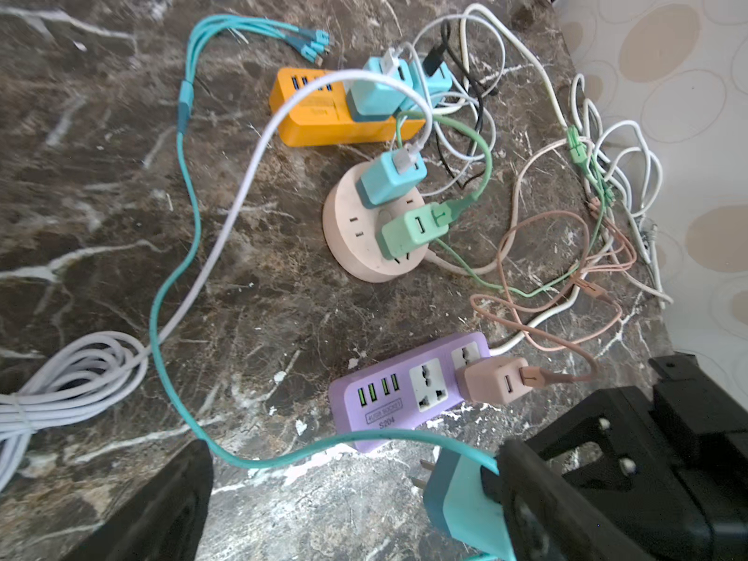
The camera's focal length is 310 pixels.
Picture a shutter sliding down over the image from the top. Which gets covered first: the teal two-pin charger plug or the lilac power strip?
The lilac power strip.
Turn the photo upside down with a half-turn. Is the lilac power strip then to the right or left of the teal two-pin charger plug?
Right.
If the arm slides the teal two-pin charger plug to the left in the image, does that move it away from or toward the lilac power strip?
Toward.
